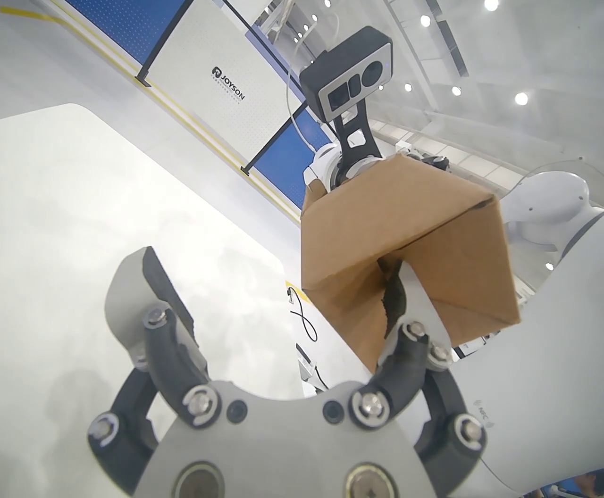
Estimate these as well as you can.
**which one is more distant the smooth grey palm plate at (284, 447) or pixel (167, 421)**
Pixel (167, 421).

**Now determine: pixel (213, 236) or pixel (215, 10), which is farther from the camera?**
Pixel (215, 10).

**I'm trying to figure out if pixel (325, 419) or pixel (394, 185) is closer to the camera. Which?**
Pixel (325, 419).

